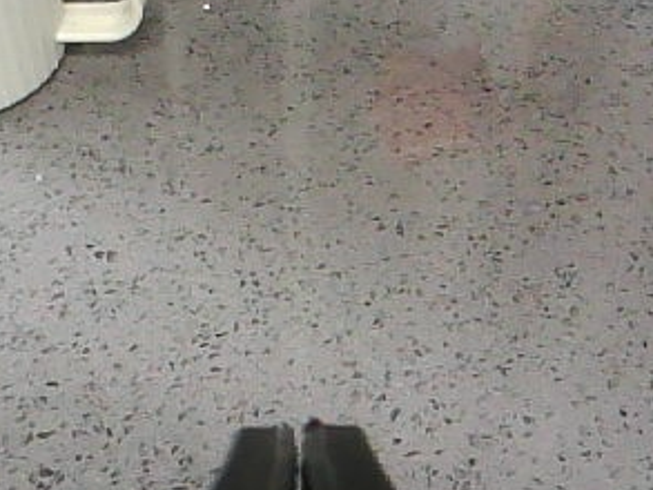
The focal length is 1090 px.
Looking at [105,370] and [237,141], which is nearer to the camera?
[105,370]

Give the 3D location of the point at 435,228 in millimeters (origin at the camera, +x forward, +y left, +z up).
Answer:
(318, -32, 5)

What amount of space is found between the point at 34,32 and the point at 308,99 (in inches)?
3.52

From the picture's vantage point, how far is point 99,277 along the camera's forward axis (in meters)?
0.305

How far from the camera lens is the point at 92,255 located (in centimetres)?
31.1

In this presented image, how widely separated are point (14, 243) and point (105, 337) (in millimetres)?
46

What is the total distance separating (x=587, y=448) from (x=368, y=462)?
6.94 inches

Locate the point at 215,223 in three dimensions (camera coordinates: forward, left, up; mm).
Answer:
(319, 33, 6)

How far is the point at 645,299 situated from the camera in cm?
30.0

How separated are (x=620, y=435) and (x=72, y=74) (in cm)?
21.0

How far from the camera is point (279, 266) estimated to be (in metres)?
0.308

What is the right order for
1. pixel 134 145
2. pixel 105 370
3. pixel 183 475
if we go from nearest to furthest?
pixel 183 475 → pixel 105 370 → pixel 134 145

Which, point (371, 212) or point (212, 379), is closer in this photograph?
point (212, 379)

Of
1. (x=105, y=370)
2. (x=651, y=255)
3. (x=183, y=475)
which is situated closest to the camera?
(x=183, y=475)

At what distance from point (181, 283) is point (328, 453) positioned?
0.204 metres

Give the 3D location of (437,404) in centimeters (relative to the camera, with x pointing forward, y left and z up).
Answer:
(27.6, -2.8, -4.0)

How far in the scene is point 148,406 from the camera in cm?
27.6

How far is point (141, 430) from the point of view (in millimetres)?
271

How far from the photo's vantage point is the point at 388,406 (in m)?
0.276

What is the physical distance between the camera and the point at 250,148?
34.1 cm

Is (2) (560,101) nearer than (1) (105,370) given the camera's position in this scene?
No

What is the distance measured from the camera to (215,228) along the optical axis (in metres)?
0.318

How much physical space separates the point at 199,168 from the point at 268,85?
0.145 feet
